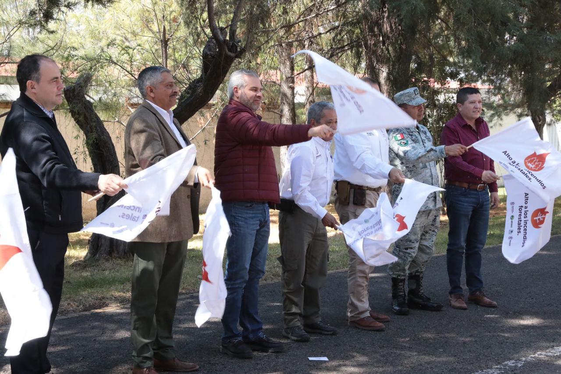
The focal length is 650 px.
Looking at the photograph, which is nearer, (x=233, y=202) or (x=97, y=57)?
(x=233, y=202)

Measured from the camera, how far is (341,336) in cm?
530

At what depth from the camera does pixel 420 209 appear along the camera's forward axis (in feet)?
19.4

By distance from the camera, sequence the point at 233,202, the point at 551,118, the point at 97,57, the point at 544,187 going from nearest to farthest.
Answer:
the point at 233,202 < the point at 544,187 < the point at 97,57 < the point at 551,118

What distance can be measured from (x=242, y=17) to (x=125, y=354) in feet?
16.3

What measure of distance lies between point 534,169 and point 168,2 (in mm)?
7535

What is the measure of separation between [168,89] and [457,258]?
3471mm

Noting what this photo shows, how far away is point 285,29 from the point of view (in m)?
10.5

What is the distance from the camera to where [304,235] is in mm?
5125

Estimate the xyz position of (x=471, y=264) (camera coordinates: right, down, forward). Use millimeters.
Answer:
(1898, 770, 6398)

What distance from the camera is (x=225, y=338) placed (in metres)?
4.76

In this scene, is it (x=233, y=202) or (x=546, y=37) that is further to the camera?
(x=546, y=37)

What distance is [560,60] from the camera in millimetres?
8438

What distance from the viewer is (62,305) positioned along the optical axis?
6176mm

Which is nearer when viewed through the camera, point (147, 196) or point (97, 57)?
point (147, 196)

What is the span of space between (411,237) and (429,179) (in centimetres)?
57

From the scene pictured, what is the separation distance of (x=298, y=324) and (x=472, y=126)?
268cm

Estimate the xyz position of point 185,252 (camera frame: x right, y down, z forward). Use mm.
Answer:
(-661, 455, 4496)

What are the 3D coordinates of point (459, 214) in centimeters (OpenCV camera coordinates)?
(171, 26, 618)

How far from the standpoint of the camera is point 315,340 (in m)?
5.17

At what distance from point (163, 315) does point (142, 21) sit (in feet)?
29.2

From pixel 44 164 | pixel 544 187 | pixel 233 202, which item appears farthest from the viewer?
pixel 544 187

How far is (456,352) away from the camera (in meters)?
4.86
